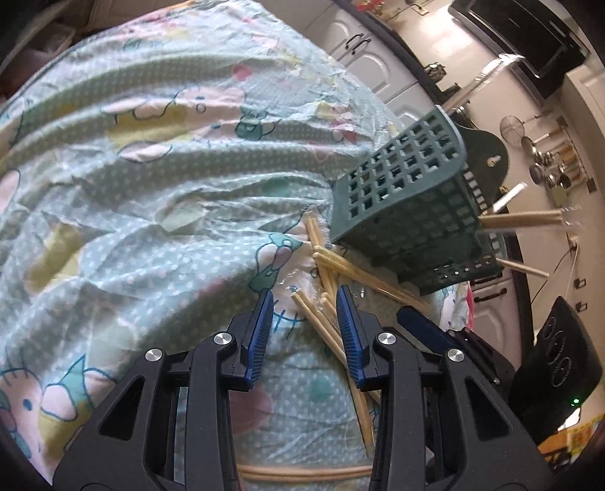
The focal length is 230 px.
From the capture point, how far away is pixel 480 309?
0.599 metres

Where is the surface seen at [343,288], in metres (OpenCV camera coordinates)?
(0.021, 0.024, 0.117)

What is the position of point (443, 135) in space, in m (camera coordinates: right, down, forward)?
(0.093, -0.070, 0.122)

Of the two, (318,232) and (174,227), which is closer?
(174,227)

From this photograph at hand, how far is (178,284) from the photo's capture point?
0.294 ft

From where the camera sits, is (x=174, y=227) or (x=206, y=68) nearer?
(x=174, y=227)

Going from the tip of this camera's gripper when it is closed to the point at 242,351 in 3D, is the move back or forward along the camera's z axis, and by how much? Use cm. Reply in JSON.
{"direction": "back", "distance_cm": 5.5}

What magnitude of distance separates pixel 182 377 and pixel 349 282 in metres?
0.137

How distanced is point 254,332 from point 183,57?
8.45 inches

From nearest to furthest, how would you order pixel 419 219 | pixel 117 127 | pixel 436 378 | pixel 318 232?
1. pixel 436 378
2. pixel 117 127
3. pixel 419 219
4. pixel 318 232

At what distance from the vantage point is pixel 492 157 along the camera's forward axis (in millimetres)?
157

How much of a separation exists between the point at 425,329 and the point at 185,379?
0.160 metres

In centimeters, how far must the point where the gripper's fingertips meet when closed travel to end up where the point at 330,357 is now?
4.7

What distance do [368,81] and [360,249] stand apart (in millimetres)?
964

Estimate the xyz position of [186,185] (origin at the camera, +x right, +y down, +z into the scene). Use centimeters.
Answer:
(-6.5, -3.1, 11.8)

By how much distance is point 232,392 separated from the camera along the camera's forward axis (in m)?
0.095

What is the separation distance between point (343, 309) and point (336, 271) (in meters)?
0.064

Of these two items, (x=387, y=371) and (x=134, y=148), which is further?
(x=134, y=148)

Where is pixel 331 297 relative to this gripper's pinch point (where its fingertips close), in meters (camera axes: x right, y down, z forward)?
(0.020, 0.003, 0.022)

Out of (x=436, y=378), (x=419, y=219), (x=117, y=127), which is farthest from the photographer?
(x=419, y=219)

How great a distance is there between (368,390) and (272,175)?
0.144 meters

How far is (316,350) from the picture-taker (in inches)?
5.31

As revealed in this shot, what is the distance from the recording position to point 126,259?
8.4cm

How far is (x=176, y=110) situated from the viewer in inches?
4.80

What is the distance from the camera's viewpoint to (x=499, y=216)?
12.0 centimetres

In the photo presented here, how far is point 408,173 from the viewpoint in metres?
0.140

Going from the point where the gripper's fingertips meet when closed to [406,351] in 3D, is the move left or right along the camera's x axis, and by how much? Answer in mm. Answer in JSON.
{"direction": "right", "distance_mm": 37}
